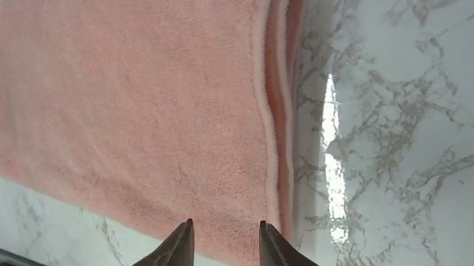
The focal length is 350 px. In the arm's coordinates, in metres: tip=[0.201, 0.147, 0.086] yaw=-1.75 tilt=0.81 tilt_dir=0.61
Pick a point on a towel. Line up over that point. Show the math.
Towel: at (139, 90)
Going straight down, the gripper lands at: (287, 193)
Error right in the picture: about -0.110 m
Error up in the picture: about 0.051 m
Picture right, in the arm's axes = (cos(yaw), sin(yaw)) = (cos(-1.75), sin(-1.75)) = (-0.178, -0.984)
Picture up, in the arm's axes = (-sin(yaw), cos(yaw)) = (0.984, -0.178)
Move = error right * picture right + error up * picture up = -0.110 * (-0.178, -0.984) + 0.051 * (0.984, -0.178) = (0.070, 0.099) m
New position = tip + move = (0.201, 0.147) + (0.070, 0.099) = (0.271, 0.246) m
Length of the move = sqrt(0.070^2 + 0.099^2) = 0.121 m
Lined up before moving (within 0.02 m)? 0.121 >= 0.02, so no
